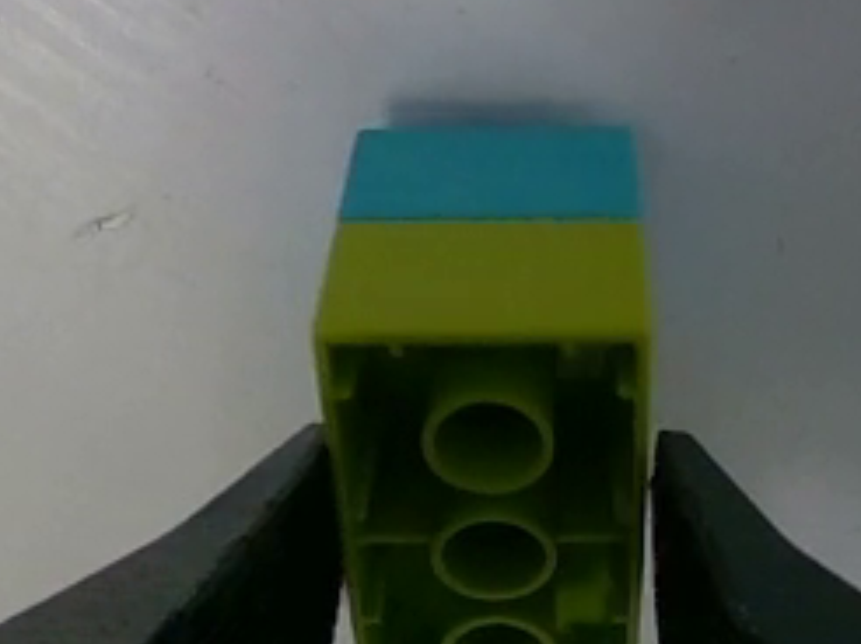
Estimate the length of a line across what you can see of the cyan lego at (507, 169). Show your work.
Real span ~ 3.2 cm
Edges: (347, 172), (638, 168)
Span in the image = sqrt((638 - 347)**2 + (172 - 168)**2) = 291 px
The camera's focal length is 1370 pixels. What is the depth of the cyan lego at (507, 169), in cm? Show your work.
Distance from the camera = focal length * real span / span in the image = 1370 * 3.2 / 291 = 15.1 cm
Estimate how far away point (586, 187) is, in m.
0.145
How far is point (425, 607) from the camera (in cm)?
15.3
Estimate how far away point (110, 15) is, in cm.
15.8
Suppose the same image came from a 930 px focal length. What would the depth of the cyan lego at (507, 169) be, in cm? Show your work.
Distance from the camera = focal length * real span / span in the image = 930 * 3.2 / 291 = 10.2 cm
